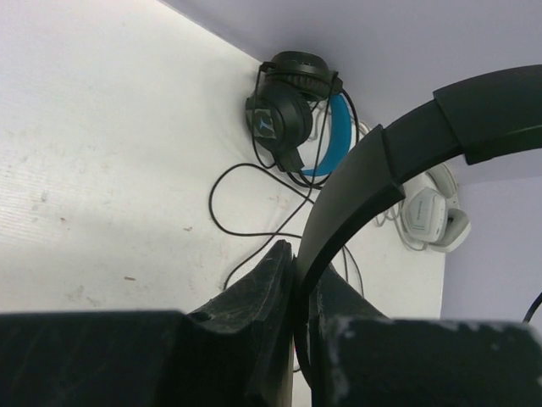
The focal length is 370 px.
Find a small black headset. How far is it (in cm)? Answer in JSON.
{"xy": [301, 82], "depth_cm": 50.9}
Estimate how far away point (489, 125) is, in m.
0.07
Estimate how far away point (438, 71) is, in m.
0.54
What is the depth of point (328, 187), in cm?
9.8
